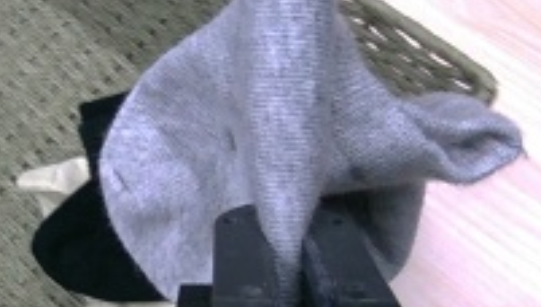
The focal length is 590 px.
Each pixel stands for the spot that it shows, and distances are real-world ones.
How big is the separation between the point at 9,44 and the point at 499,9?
30.8cm

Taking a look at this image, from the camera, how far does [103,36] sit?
0.375 m

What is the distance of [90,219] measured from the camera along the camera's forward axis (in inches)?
11.36

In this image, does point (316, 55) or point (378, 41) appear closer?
point (316, 55)

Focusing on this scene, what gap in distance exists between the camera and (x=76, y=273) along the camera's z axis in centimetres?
28.6

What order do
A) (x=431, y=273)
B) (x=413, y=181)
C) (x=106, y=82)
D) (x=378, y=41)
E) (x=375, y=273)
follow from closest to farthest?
(x=375, y=273), (x=413, y=181), (x=378, y=41), (x=431, y=273), (x=106, y=82)

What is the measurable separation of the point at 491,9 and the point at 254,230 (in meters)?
0.328

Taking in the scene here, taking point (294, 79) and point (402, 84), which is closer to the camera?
point (294, 79)

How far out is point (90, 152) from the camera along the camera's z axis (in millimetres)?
298

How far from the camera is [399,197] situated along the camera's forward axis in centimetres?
14.2

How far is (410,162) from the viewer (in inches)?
4.61

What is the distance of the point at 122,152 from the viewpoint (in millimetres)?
150

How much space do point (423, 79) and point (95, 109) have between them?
0.616ft

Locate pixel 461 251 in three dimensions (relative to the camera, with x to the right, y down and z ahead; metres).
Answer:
(0.104, 0.055, 0.326)

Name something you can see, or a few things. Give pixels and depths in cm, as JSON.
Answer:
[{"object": "grey sock", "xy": [289, 152], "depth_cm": 9.4}]

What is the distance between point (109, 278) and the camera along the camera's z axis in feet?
0.943

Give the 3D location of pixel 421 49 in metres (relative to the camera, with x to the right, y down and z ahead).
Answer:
(0.058, -0.040, 0.239)

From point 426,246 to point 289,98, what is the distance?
0.255 m
